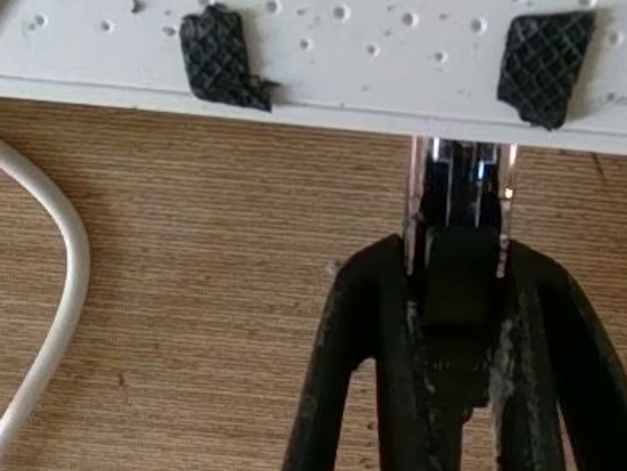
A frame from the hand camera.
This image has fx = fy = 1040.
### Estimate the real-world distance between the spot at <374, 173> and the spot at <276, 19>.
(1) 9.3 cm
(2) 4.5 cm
2

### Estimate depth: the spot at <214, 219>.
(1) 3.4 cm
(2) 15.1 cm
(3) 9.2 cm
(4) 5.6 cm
2

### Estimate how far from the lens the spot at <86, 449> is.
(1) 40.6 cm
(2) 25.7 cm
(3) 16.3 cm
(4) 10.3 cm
3

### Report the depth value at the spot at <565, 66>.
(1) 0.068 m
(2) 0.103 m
2

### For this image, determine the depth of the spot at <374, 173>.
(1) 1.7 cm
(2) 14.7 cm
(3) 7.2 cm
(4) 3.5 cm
2

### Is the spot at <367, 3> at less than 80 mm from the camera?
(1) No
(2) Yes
1

